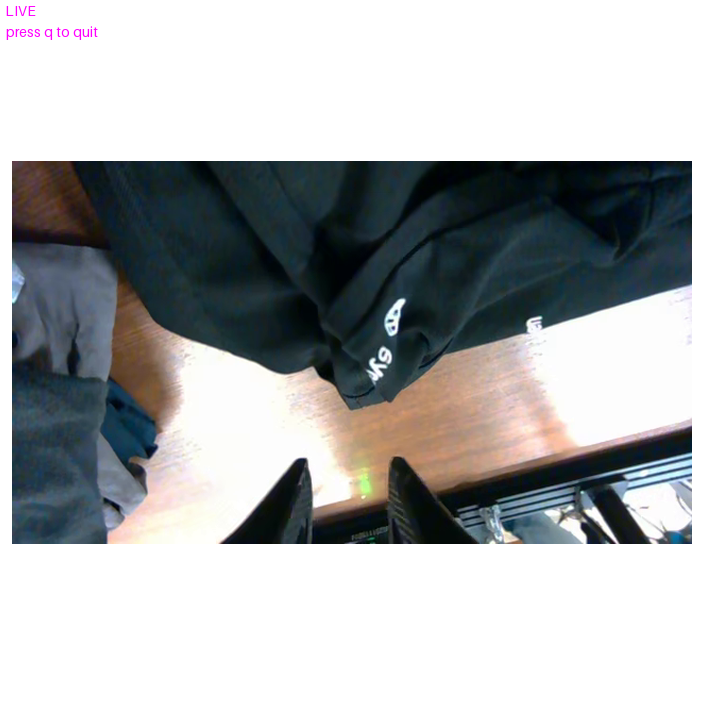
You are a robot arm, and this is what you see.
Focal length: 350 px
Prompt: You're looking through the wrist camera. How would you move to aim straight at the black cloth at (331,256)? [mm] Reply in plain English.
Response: Go 9 millimeters to the left and 43 millimeters up.

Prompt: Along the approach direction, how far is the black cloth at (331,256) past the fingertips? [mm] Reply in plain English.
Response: The black cloth at (331,256): 86 millimeters.

